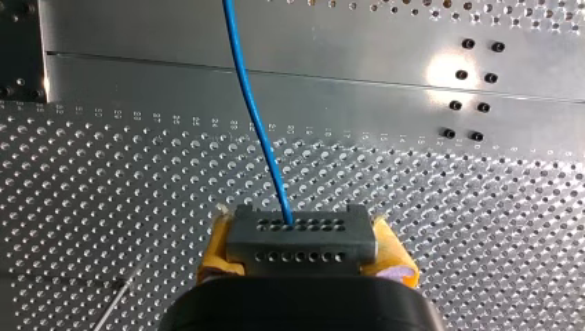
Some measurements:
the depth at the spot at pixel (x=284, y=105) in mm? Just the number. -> 429
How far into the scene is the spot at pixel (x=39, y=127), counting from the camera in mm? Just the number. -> 434
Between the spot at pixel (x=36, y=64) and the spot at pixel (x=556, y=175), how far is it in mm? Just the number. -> 553
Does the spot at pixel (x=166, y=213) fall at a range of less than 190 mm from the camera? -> nope
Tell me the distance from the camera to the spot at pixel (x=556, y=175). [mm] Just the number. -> 455
